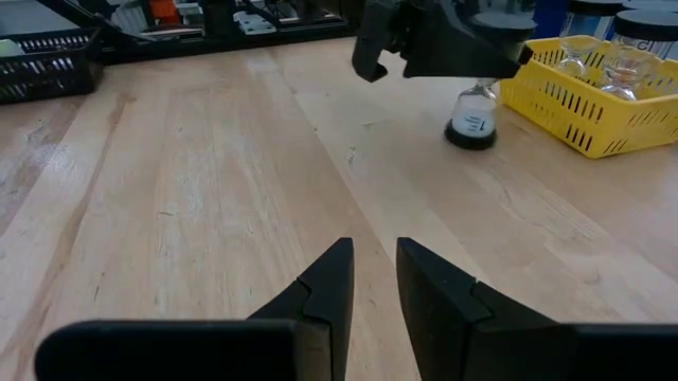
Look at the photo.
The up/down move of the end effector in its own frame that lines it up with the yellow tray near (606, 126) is 1.0 centimetres up.
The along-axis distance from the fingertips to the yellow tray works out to 16.5 centimetres.
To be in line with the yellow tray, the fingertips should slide 19.1 centimetres right.
